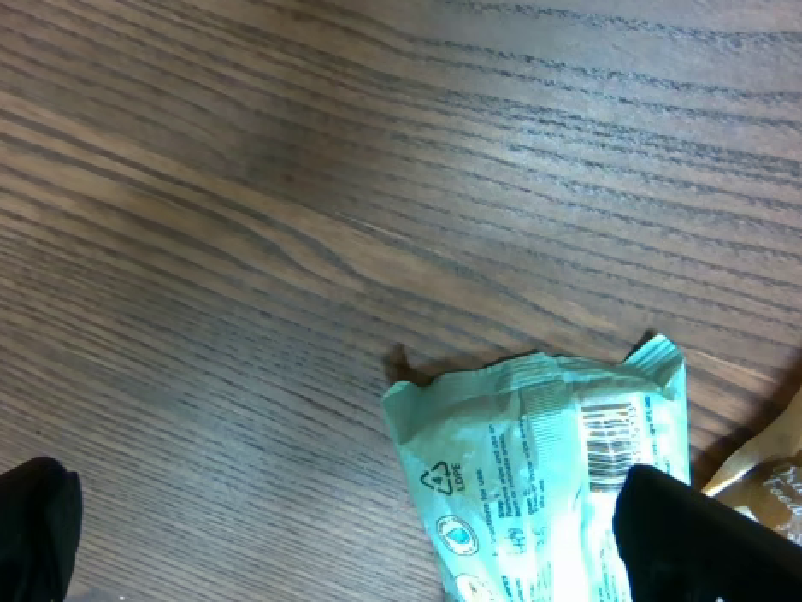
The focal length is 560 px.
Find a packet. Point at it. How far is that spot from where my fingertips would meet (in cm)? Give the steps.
Where the fingertips would meet: pixel (332, 492), depth ≈ 9.5 cm
Packet: pixel (524, 436), depth ≈ 15.1 cm
Ahead = object depth - fingertip depth = 15.1 - 9.5 = 5.6 cm
Right of the fingertips ≈ 5.2 cm
Down from the fingertips ≈ 0.5 cm
Total distance = sqrt(ahead^2 + right^2 + down^2) = sqrt(5.6^2 + 5.2^2 + 0.5^2) = 7.7 cm
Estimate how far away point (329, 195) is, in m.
0.158
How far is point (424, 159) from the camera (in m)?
0.152
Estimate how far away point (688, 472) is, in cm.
15.4
